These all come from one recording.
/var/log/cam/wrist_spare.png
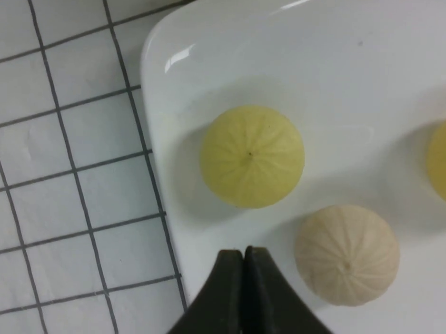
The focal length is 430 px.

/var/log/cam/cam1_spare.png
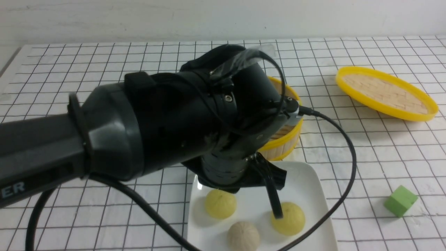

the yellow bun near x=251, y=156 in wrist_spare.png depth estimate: 20 cm
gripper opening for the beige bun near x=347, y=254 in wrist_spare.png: 5 cm
